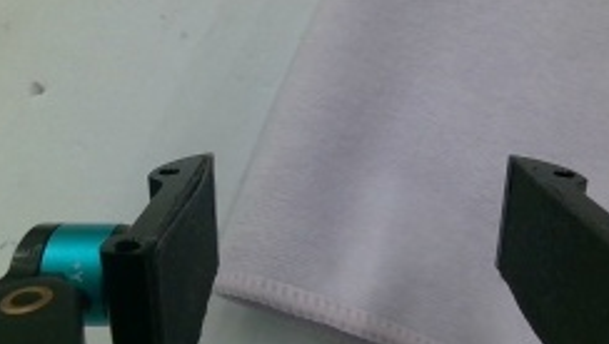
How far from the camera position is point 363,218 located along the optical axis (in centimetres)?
17.0

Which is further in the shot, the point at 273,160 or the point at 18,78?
the point at 18,78

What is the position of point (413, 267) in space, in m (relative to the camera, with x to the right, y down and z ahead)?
(0.033, 0.029, 0.166)

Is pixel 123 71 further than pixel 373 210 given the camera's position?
Yes

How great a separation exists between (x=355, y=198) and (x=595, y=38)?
0.098m

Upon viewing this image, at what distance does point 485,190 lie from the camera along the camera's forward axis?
171 mm

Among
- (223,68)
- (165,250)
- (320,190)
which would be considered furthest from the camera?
(223,68)

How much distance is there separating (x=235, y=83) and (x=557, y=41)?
0.112 metres

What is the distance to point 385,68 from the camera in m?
0.184

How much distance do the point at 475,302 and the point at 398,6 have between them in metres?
0.105

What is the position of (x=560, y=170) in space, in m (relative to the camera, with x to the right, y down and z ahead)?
(0.046, 0.000, 0.098)

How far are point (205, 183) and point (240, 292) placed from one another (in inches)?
2.81

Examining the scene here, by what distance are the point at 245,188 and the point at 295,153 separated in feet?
0.065

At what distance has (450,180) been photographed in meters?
0.173

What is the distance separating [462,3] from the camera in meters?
0.191

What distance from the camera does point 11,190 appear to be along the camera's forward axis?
7.52 inches

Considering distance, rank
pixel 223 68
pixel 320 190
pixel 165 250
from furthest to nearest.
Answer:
pixel 223 68 > pixel 320 190 > pixel 165 250

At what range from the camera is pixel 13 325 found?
0.063 metres

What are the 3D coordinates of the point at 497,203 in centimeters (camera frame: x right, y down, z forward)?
(6.1, 1.0, 16.9)

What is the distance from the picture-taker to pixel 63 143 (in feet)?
0.638

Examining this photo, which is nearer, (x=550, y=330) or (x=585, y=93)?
(x=550, y=330)

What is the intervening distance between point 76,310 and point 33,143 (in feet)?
0.493

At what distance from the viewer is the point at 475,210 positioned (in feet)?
0.555
